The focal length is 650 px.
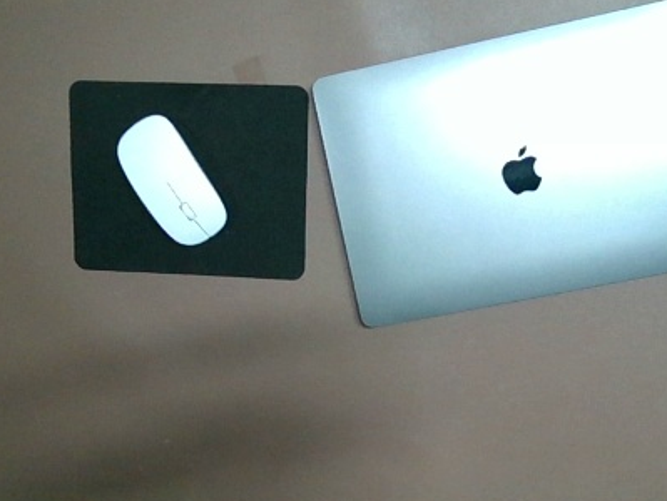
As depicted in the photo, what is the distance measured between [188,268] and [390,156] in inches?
7.88

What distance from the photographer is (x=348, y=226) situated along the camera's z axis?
21.57 inches

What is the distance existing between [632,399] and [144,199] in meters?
0.448

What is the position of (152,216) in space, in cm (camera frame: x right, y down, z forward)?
(-15.6, -2.9, 56.9)

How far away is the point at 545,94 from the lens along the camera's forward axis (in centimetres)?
51.7

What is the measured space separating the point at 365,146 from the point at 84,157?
243mm

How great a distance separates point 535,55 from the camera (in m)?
0.515

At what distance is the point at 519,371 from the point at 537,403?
0.108 feet

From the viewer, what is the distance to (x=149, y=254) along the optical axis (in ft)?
1.886

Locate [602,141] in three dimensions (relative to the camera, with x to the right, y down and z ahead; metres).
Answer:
(0.216, -0.087, 0.515)

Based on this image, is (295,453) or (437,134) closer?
(437,134)

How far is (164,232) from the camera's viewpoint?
0.570 metres

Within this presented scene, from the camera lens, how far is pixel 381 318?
0.554m

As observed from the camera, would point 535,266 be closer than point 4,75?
Yes

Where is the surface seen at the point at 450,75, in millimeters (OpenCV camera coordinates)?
(94, -139, 525)

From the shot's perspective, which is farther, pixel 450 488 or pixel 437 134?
pixel 450 488

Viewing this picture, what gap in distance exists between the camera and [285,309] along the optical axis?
0.567 m

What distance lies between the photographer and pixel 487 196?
20.88 inches

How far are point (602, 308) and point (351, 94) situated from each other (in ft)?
0.900

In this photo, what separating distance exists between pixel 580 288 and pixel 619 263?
0.120 feet

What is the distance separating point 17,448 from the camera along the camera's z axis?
0.613 m
